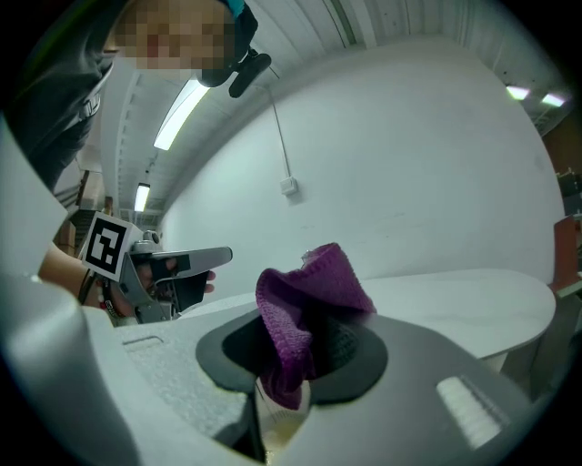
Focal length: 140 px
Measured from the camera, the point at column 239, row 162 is 1037 mm away.
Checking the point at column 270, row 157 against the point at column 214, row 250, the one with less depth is the point at column 214, row 250.
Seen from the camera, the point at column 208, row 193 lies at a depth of 1267 mm.
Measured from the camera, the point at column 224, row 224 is 1085 mm away.
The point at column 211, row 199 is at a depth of 1228 mm.
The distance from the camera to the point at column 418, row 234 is 447 mm.
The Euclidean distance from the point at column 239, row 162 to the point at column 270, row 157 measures 348 mm.
